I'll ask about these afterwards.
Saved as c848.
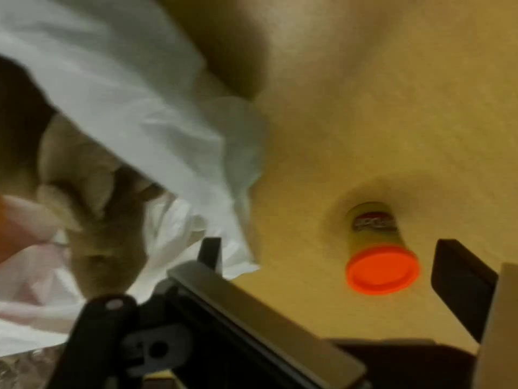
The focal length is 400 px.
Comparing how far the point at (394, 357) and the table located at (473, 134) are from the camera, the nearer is the point at (394, 357).
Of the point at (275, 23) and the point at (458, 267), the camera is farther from the point at (275, 23).
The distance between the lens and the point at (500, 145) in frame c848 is 10.6 inches.
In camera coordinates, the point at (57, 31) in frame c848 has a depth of 5.2 inches.
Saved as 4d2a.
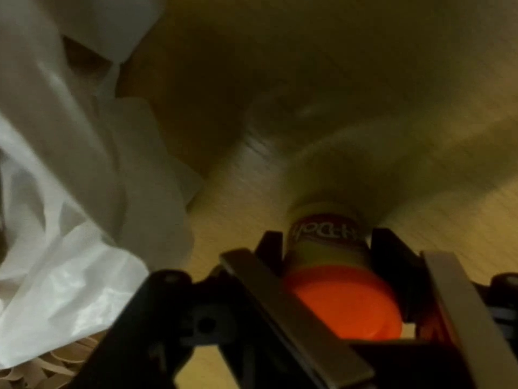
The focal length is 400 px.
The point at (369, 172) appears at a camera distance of 6.8 inches.
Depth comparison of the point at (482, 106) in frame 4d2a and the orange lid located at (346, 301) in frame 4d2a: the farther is the point at (482, 106) in frame 4d2a.
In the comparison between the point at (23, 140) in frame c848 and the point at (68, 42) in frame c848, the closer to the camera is the point at (68, 42) in frame c848.
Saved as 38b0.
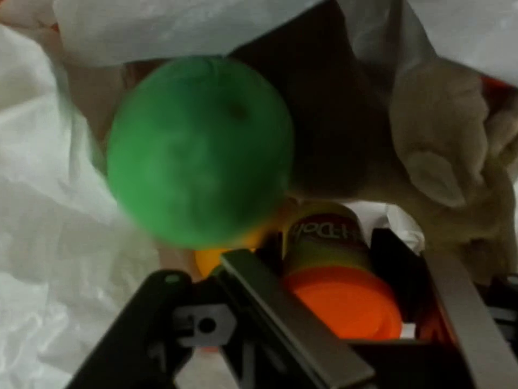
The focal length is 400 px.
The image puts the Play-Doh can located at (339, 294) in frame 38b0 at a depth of 4.7 inches.
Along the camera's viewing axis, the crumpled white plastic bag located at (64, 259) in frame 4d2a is 5.9 inches out.
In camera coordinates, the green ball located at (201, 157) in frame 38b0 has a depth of 5.8 inches.
